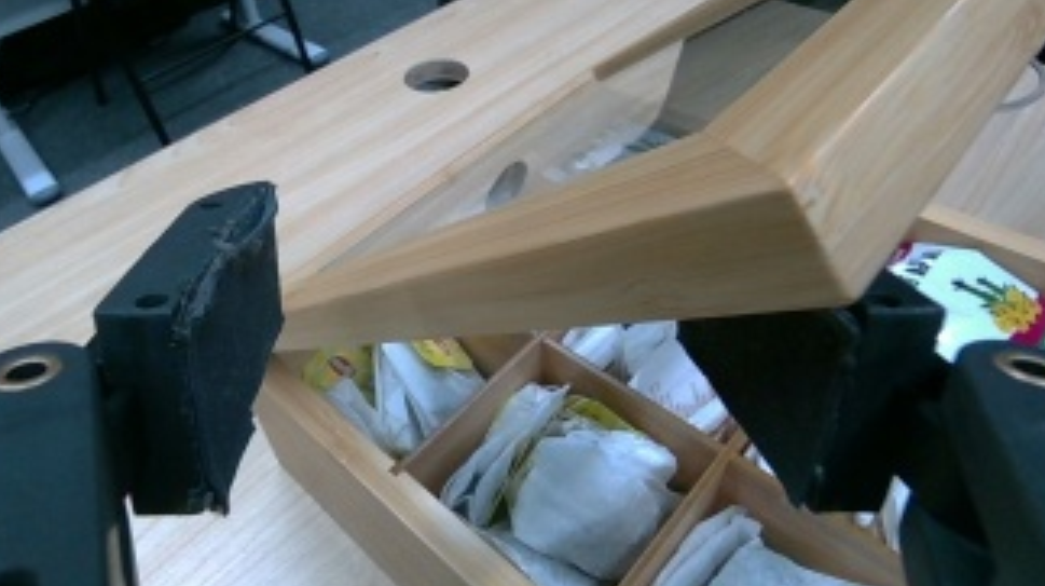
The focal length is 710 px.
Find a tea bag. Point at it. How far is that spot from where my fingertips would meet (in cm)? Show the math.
Where the fingertips would meet: pixel (496, 262), depth ≈ 11.2 cm
Tea bag: pixel (593, 500), depth ≈ 21.0 cm
Ahead = object depth - fingertip depth = 21.0 - 11.2 = 9.8 cm
Right of the fingertips ≈ 3.8 cm
Down from the fingertips ≈ 7.3 cm
Straight-line distance = √(ahead² + right² + down²) = √(9.8² + 3.8² + 7.3²) = 12.8 cm
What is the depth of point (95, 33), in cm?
200.0
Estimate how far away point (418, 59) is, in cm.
56.1
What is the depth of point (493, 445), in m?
0.217
